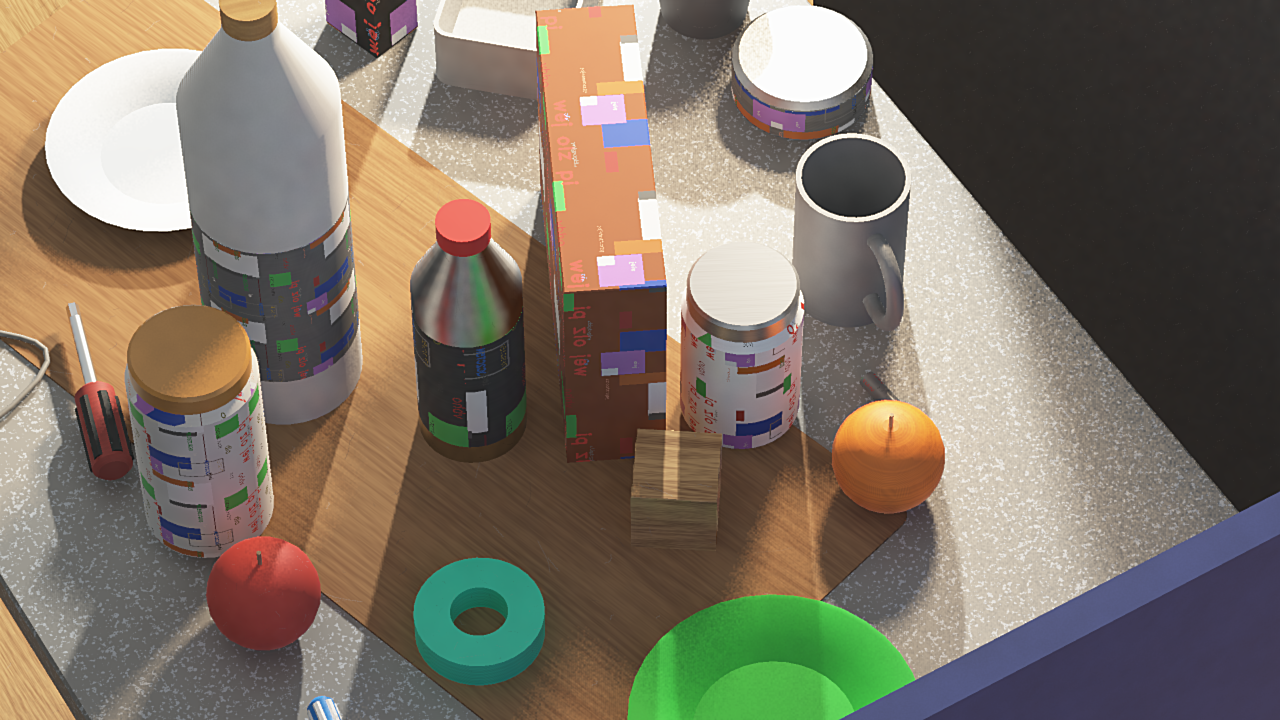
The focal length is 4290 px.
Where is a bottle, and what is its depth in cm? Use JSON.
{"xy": [273, 207], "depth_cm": 229.9}
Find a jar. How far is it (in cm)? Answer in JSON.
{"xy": [199, 430], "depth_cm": 229.5}
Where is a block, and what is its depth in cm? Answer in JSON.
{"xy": [676, 489], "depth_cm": 236.6}
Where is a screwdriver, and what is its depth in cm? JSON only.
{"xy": [99, 413], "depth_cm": 242.7}
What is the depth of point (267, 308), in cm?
236.7
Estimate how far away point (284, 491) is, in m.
2.42
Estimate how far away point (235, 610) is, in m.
2.32
